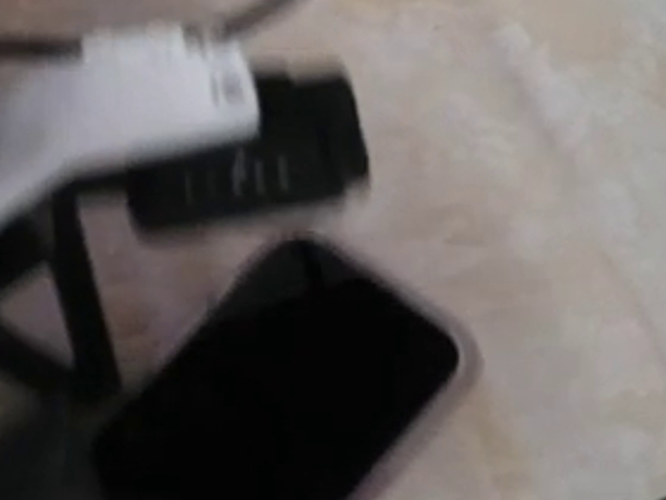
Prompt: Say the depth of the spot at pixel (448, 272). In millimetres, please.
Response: Looks like 394 millimetres.

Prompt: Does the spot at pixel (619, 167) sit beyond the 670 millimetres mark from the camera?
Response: No

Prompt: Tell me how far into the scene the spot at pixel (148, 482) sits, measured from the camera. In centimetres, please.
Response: Close to 35 centimetres.

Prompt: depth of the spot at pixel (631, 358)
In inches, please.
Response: 15 inches from the camera.

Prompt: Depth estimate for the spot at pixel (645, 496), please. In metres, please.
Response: 0.36 metres or so.

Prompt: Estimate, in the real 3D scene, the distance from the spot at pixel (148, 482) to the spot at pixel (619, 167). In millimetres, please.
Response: Somewhere around 194 millimetres.

